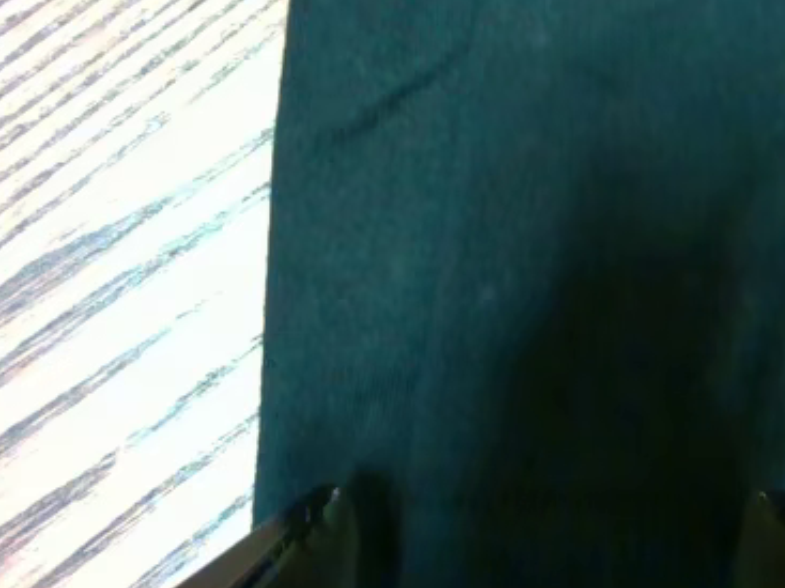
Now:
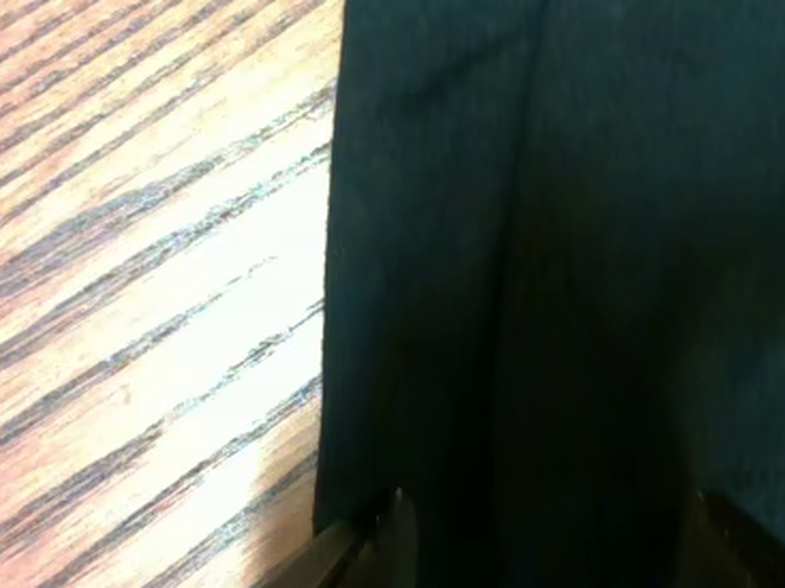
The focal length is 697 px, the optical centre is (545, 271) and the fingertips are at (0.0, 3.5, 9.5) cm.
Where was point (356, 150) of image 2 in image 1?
[293, 186]
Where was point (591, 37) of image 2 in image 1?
[517, 66]
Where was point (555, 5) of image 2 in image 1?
[481, 38]
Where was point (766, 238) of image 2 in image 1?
[695, 264]
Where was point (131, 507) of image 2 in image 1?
[88, 533]
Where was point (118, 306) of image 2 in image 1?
[76, 342]
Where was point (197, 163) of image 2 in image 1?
[148, 205]
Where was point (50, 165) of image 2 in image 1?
[15, 212]
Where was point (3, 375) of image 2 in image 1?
out of view
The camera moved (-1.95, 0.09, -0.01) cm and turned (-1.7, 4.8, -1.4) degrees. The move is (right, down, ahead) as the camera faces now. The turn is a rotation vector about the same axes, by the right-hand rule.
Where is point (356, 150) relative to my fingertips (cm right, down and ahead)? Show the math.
Match in image 1: (293, 186)
Lens distortion: small
With the camera's turn undone = (293, 186) rotated by (1.7, -4.8, 1.4) degrees = (226, 154)
Disparity in x = 226 − 356 = -130 px
Pixels from centre = 226 − 545 = -319 px
Depth = (focal length × move right − pixels from centre × move ahead) ÷ disparity = (697 × (-1.95) − (-319) × (-0.01)) ÷ (-130) = (-1359.15 − 3.19) ÷ (-130) = -1362.34 ÷ (-130) = 10.5 cm
Right of the camera = (x − centre x) × depth ÷ focal length = (356 − 545) × 10.5 ÷ 697 = -2.8 cm
Down from the camera = (y − centre y) × depth ÷ focal length = (150 − 271) × 10.5 ÷ 697 = -1.8 cm
Offset = (right, down, depth) − fingertips = (-2.8, -1.8, 10.5) − (0.0, 3.5, 9.5) = (-2.8, -5.3, 1.0) cm
Between the fingers? no
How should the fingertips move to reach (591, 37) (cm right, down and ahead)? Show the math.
Match in image 1: (517, 66)
Lens distortion: small
With the camera's turn undone = (517, 66) rotated by (1.7, -4.8, 1.4) degrees = (463, 41)
Disparity in x = 463 − 591 = -128 px
Pixels from centre = 463 − 545 = -82 px
Depth = (focal length × move right − pixels from centre × move ahead) ÷ disparity = (697 × (-1.95) − (-82) × (-0.01)) ÷ (-128) = (-1359.15 − 0.82) ÷ (-128) = -1359.97 ÷ (-128) = 10.6 cm
Right of the camera = (x − centre x) × depth ÷ focal length = (591 − 545) × 10.6 ÷ 697 = 0.7 cm
Down from the camera = (y − centre y) × depth ÷ focal length = (37 − 271) × 10.6 ÷ 697 = -3.6 cm
Offset = (right, down, depth) − fingertips = (0.7, -3.6, 10.6) − (0.0, 3.5, 9.5) = (0.7, -7.1, 1.1) cm
Between the fingers? no
